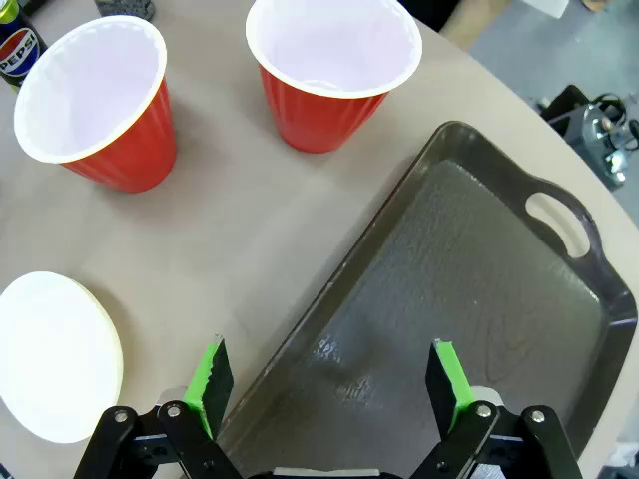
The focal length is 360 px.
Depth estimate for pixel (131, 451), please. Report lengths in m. about 0.084 m
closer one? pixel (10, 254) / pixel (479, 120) pixel (10, 254)
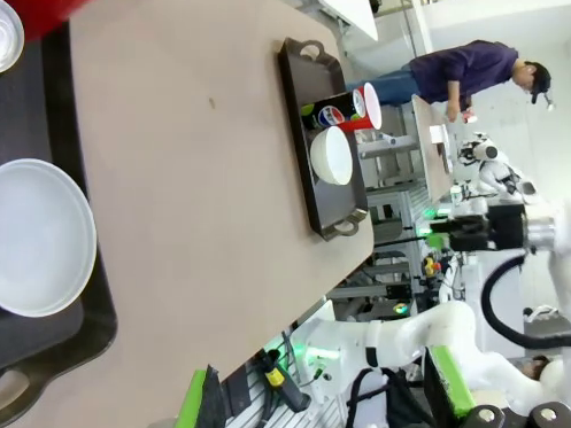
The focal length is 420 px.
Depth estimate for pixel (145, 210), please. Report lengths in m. about 0.455 m
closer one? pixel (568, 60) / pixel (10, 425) pixel (10, 425)
